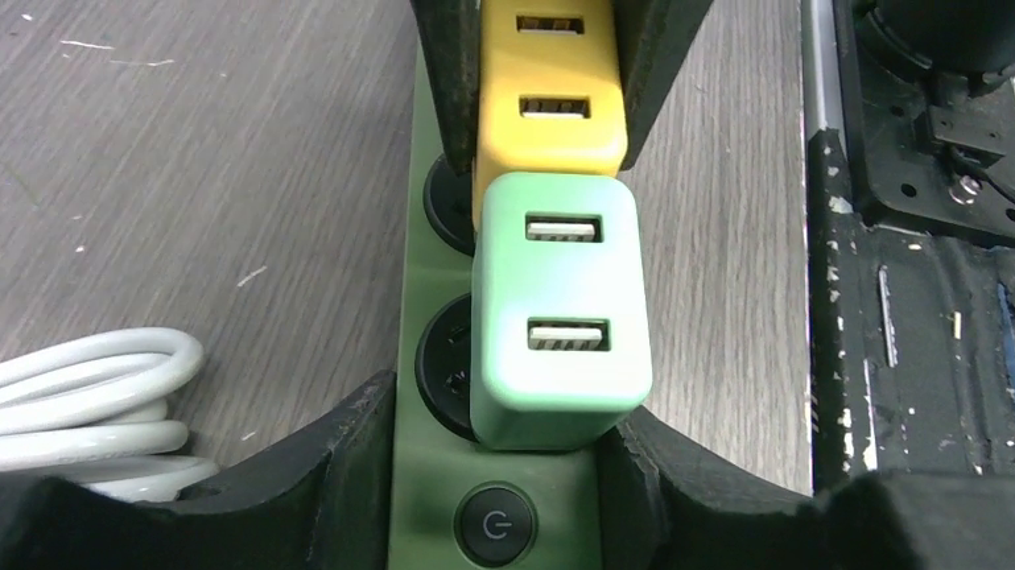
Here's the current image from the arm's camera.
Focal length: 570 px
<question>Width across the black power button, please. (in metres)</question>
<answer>Roughly 0.015 metres.</answer>
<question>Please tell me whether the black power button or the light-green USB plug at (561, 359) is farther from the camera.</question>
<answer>The black power button.</answer>
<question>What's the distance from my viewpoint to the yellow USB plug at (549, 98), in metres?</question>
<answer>Roughly 0.099 metres.</answer>
